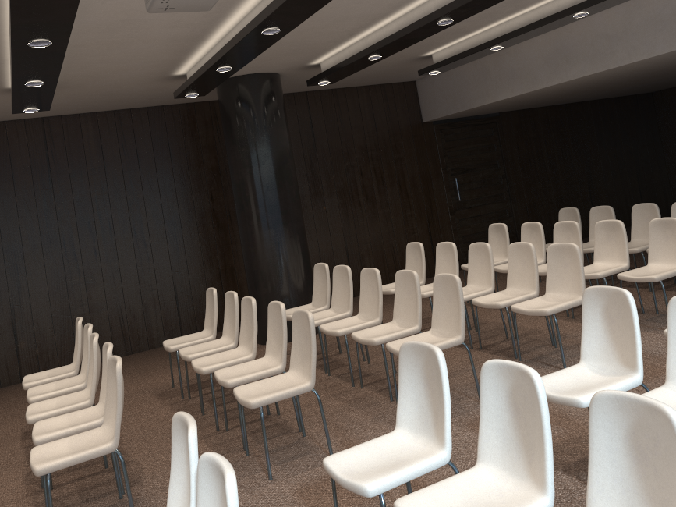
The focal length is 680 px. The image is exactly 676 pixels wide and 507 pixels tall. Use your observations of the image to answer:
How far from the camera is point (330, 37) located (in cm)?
657

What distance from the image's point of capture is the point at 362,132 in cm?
1043

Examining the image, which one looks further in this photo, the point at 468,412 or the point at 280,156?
the point at 280,156

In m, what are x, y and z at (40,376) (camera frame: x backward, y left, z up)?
(-6.42, 2.65, -1.07)

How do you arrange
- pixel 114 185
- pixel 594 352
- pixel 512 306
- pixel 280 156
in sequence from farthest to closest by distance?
pixel 114 185
pixel 280 156
pixel 512 306
pixel 594 352

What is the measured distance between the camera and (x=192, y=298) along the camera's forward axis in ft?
30.9

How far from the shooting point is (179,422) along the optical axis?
2.94 m

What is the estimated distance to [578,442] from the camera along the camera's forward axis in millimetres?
4149

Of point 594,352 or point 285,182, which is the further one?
point 285,182

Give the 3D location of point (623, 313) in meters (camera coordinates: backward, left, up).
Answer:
(-3.75, -1.54, -0.32)

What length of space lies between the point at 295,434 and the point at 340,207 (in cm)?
552

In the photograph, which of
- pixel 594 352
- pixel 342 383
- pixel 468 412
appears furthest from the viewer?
pixel 342 383

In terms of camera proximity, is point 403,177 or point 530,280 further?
point 403,177

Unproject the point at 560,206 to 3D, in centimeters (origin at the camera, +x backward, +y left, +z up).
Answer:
(-1212, -398, 83)

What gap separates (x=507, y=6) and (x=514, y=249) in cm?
238

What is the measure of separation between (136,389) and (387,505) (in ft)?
13.5

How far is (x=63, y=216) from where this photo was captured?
8699 millimetres

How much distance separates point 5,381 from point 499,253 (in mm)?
6082

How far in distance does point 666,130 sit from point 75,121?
10.8 meters

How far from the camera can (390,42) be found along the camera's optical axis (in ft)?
20.2

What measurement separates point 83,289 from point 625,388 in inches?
276

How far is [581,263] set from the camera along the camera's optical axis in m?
5.60

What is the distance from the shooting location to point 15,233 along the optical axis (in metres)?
8.48
